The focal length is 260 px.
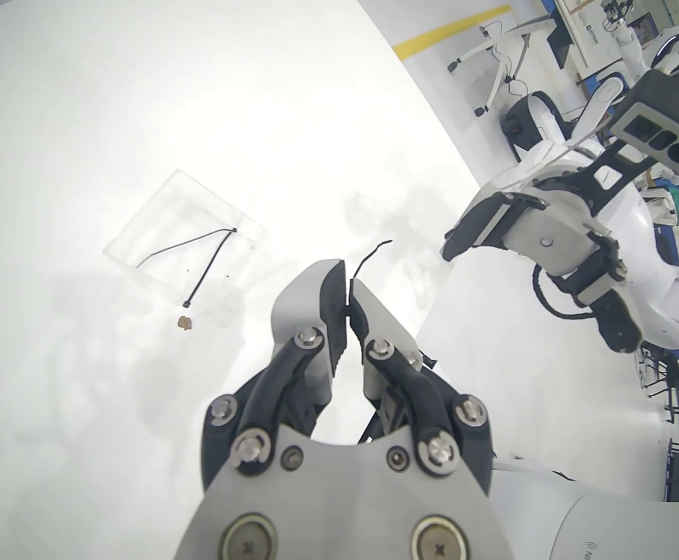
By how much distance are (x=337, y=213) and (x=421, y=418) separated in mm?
313

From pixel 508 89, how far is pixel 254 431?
353.5cm

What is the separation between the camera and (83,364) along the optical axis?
7.70 inches

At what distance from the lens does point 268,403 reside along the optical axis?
0.070 metres

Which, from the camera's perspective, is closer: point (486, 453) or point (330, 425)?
point (486, 453)

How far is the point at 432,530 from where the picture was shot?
4.8 centimetres

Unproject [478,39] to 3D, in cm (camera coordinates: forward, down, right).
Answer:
(232.3, -238.2, 130.4)

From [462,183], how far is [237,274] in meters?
0.488

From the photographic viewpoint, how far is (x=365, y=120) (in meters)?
0.405

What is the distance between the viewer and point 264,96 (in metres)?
0.316

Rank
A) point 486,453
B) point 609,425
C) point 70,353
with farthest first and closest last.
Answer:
point 609,425 → point 70,353 → point 486,453

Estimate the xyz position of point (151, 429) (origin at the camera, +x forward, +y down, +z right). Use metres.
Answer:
(0.213, 0.133, -0.172)

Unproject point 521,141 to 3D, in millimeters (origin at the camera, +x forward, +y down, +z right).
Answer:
(2136, -1216, 1537)

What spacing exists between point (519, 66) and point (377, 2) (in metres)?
1.766

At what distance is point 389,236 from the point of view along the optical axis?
0.396m

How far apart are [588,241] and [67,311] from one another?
0.408m

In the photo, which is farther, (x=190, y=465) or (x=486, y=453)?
(x=190, y=465)

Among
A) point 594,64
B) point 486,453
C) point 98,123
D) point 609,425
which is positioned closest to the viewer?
point 486,453

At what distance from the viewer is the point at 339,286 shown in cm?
11.9

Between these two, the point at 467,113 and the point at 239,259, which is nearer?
the point at 239,259

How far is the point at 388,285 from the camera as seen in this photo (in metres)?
0.381

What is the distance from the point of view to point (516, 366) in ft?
6.274

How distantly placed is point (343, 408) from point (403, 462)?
27.9 centimetres
